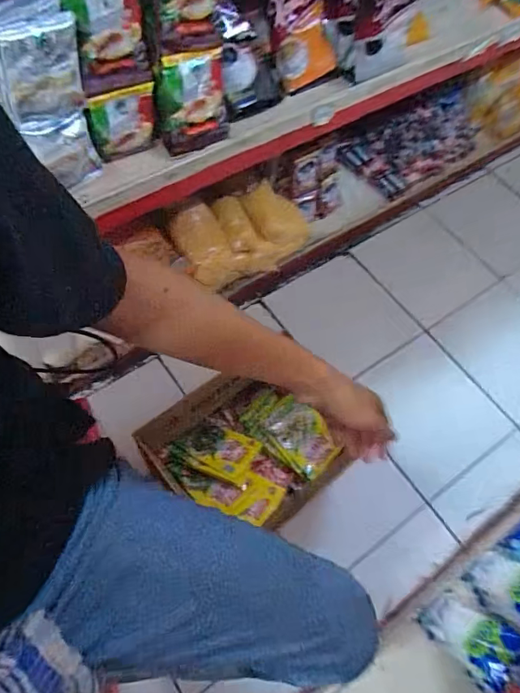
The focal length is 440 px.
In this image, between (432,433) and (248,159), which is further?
(432,433)

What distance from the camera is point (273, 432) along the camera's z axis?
0.850 metres

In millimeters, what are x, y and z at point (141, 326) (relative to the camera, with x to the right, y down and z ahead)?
(-103, -16, 368)

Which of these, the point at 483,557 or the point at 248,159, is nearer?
the point at 248,159

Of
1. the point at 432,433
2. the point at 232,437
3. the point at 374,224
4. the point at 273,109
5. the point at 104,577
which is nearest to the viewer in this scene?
the point at 104,577

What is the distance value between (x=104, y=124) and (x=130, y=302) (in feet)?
1.145

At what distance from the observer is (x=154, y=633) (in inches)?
16.47

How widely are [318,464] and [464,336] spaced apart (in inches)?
21.59

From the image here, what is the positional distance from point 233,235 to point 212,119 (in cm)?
37.3

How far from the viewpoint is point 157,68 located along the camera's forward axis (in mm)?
553

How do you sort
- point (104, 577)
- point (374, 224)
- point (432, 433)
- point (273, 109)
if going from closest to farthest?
1. point (104, 577)
2. point (273, 109)
3. point (432, 433)
4. point (374, 224)

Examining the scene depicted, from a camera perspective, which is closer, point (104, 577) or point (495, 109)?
point (104, 577)

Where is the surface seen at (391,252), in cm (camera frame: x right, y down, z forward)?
(33.4, -24.6, 120.4)

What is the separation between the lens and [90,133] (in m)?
0.560

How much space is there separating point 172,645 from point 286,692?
47.4cm

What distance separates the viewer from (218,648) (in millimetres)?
448

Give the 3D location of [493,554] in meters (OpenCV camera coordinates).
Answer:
(0.414, 0.379, 0.852)

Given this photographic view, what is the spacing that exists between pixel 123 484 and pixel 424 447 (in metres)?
0.770

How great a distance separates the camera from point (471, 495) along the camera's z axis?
3.207 ft

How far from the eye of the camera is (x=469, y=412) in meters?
1.064

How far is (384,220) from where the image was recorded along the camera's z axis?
50.04 inches

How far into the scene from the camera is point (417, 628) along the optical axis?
0.800 m

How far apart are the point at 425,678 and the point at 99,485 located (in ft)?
2.319
